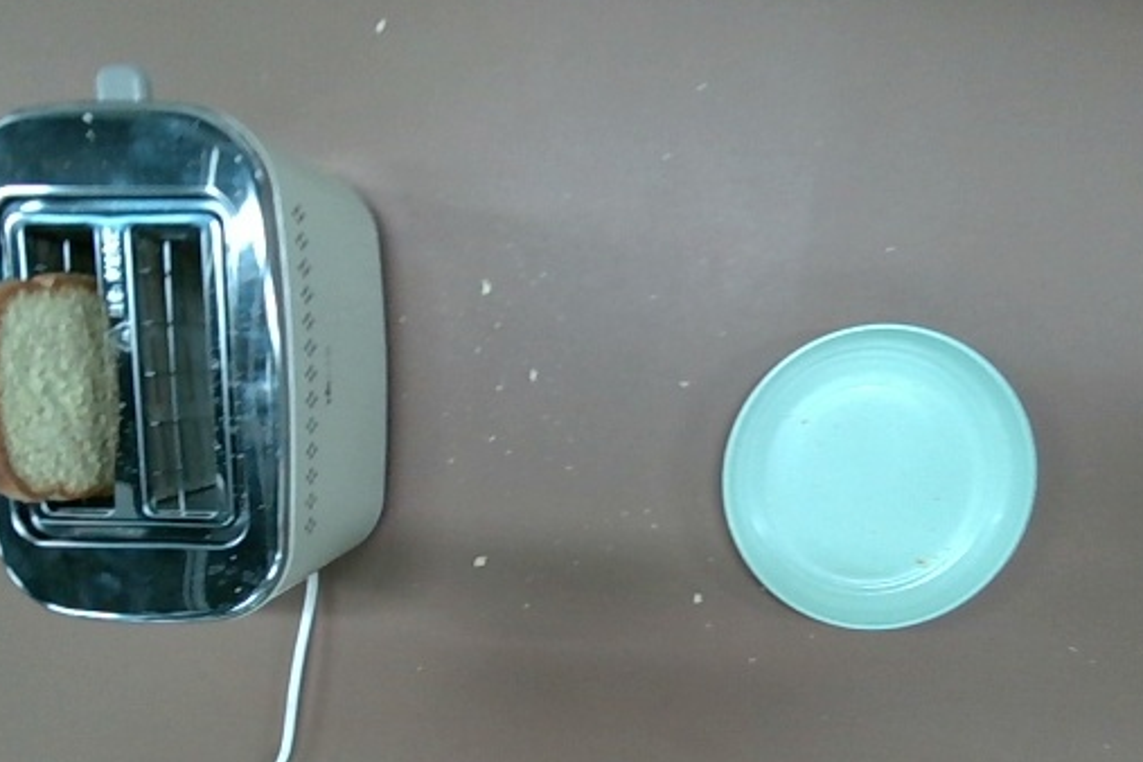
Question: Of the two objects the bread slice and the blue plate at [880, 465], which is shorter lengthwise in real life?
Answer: The bread slice

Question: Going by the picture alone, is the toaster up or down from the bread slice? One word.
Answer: Up

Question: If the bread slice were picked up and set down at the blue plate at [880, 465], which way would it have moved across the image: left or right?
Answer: Right

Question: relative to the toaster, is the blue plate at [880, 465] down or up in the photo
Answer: Down

